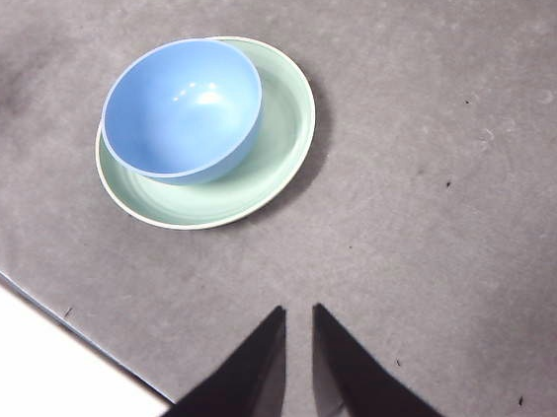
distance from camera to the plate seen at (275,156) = 39.3 centimetres
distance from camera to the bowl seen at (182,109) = 41.8 centimetres
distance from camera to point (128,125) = 39.1 centimetres
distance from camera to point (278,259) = 36.1 centimetres
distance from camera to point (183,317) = 35.8 centimetres
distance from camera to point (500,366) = 30.1 centimetres
